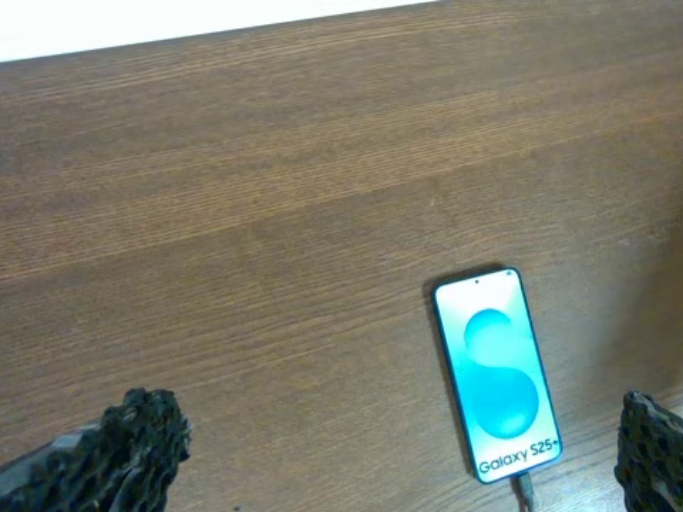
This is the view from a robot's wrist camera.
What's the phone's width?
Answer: 74 mm.
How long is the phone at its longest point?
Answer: 156 mm.
